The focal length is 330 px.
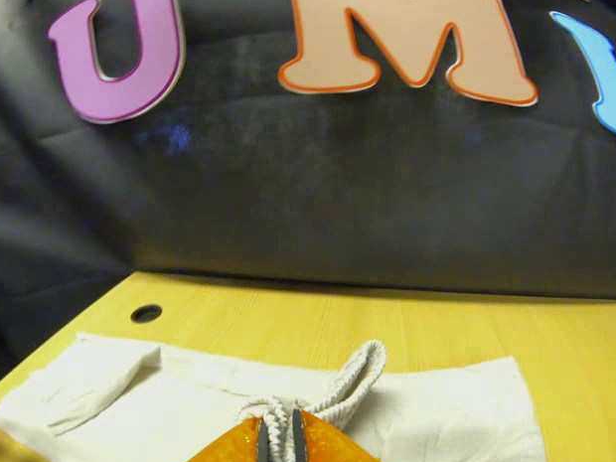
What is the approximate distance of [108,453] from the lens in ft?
0.616

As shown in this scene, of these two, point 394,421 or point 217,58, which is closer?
point 394,421

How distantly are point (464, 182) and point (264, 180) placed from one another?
0.267 m

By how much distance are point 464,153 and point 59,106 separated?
611 millimetres

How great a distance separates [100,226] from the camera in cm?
48.3

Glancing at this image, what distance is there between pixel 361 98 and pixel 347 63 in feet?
0.183

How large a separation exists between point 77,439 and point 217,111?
476mm

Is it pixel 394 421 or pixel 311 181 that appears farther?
pixel 311 181

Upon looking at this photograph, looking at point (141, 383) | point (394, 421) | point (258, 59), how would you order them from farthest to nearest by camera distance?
1. point (258, 59)
2. point (141, 383)
3. point (394, 421)

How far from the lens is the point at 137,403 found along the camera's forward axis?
0.260m

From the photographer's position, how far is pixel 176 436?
22.4 cm

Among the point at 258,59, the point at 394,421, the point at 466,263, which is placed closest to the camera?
the point at 394,421

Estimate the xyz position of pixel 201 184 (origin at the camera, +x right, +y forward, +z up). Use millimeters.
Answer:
(-150, 436, 80)

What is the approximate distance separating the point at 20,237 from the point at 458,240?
2.435 feet

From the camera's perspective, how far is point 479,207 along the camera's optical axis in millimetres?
394

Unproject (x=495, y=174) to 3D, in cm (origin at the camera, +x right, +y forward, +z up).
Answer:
(25.1, 37.2, 9.7)

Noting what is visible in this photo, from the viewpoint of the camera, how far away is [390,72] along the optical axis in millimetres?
341

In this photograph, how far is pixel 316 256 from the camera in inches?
18.41

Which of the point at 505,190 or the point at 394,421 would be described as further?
the point at 505,190

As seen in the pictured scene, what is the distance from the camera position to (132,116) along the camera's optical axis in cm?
38.8

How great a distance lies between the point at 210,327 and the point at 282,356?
12.3 centimetres

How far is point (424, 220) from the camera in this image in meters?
0.416

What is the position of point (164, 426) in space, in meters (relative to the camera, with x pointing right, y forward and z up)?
(-0.140, 0.234, -0.215)
